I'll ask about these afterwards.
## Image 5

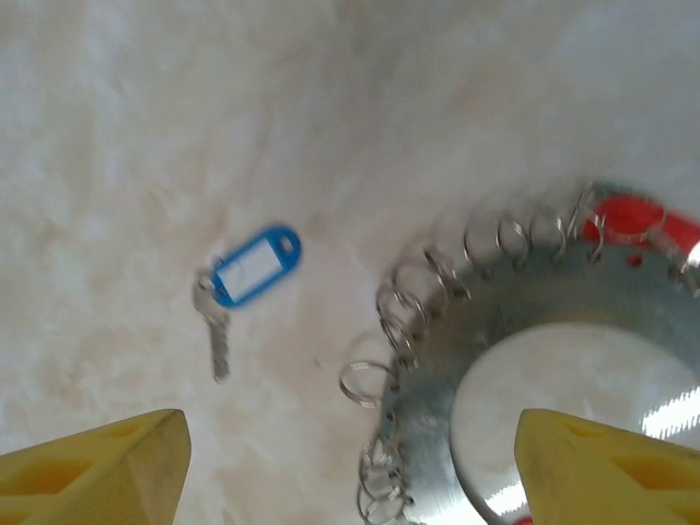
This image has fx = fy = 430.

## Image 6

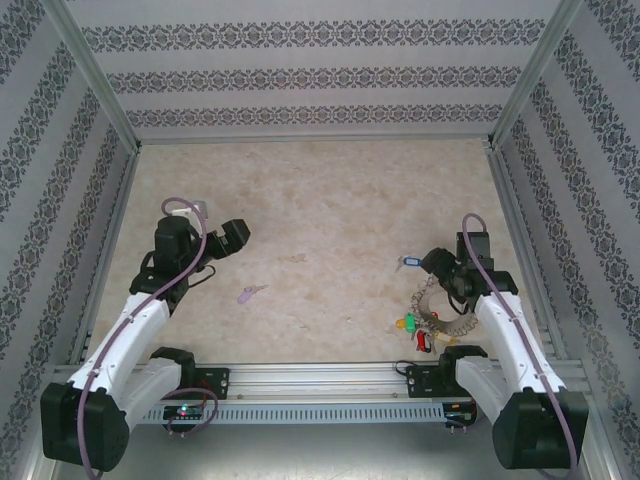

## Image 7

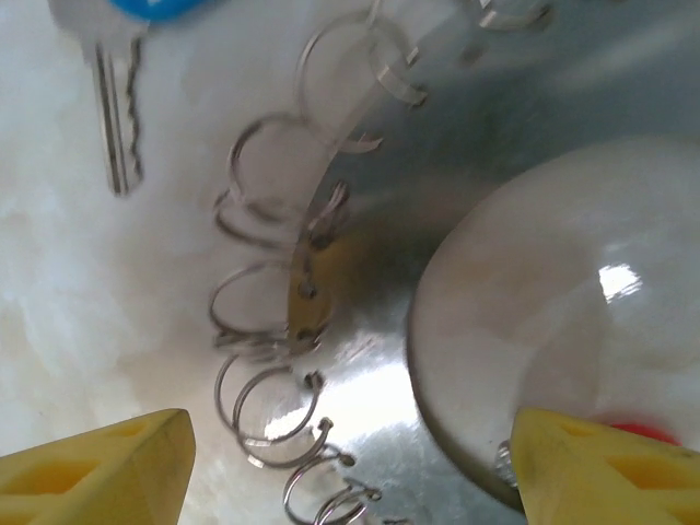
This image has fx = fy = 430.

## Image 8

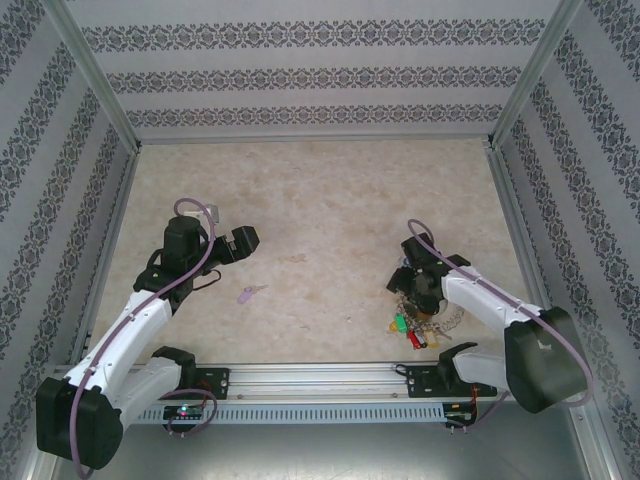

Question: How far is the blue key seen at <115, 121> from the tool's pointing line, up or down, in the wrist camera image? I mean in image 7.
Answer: up: 6.0 cm

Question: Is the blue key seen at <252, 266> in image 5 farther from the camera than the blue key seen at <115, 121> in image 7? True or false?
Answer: true

